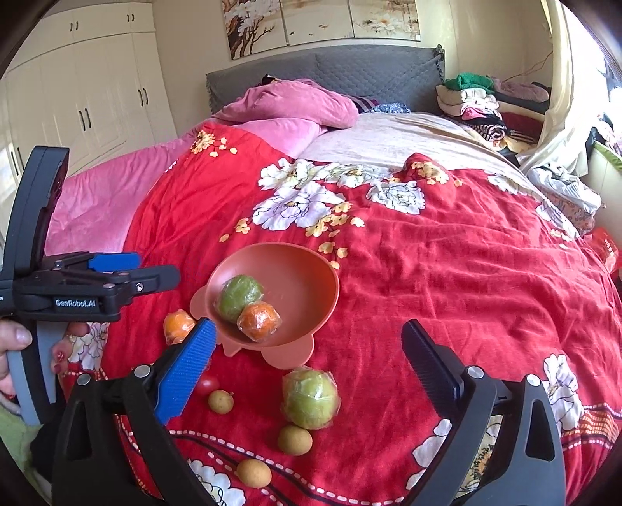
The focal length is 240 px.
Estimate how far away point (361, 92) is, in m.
1.546
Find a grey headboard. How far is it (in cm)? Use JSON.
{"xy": [404, 74], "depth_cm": 136.8}
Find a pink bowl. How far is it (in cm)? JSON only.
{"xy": [299, 281], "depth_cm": 26.9}
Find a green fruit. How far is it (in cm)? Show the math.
Location: (243, 290)
Edges: (218, 313), (255, 279)
Span in the image = √((255 − 218)² + (313 − 279)²) = 50 px
Actual span ≈ 5.2 cm
Depth = focal length × actual span ÷ span in the image = 240 × 5.2 ÷ 50 = 25.0 cm
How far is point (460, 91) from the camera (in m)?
1.057
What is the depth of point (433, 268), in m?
0.240
